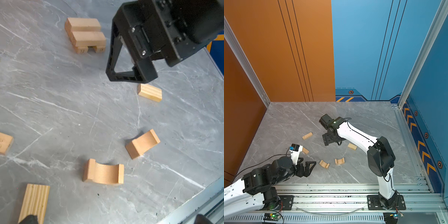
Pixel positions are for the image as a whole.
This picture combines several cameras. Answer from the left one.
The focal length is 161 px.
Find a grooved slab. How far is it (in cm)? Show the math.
Pixel: (35, 202)
Endpoints: (21, 208), (45, 212)
Size in the image = √((45 - 21)² + (212 - 208)²) = 24 px
True size ≈ 3.0 cm
Depth = focal length × true size / size in the image = 161 × 3.0 / 24 = 20.1 cm
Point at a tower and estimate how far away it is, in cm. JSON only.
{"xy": [87, 35], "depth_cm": 35.0}
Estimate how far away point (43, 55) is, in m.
0.322
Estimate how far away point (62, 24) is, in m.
0.374
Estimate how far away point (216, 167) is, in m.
0.396
